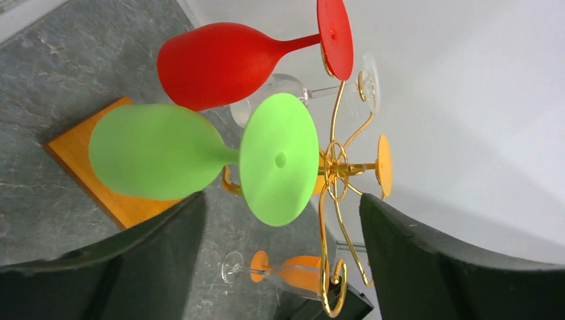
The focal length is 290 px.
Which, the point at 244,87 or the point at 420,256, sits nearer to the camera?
the point at 420,256

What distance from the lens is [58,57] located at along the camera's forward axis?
1.148 feet

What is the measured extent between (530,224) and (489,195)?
17.3cm

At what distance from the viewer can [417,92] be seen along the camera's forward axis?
56.7 centimetres

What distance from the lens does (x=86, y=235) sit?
370 mm

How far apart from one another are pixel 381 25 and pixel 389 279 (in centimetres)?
48.2

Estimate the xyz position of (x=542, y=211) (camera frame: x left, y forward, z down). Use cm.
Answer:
(-65.3, 72.8, 12.9)

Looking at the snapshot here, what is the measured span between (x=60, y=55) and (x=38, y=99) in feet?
0.205

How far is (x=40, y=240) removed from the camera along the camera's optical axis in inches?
12.93

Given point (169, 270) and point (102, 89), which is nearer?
point (169, 270)

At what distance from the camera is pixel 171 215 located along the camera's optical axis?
0.108 m

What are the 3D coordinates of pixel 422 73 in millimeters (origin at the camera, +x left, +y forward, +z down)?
(-252, 532, -163)

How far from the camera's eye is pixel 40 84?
33.4 cm

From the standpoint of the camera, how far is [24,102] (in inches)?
12.62

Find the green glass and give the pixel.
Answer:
(153,152)

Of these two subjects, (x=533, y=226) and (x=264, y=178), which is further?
(x=533, y=226)

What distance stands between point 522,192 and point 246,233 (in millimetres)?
677

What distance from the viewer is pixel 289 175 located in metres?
0.176
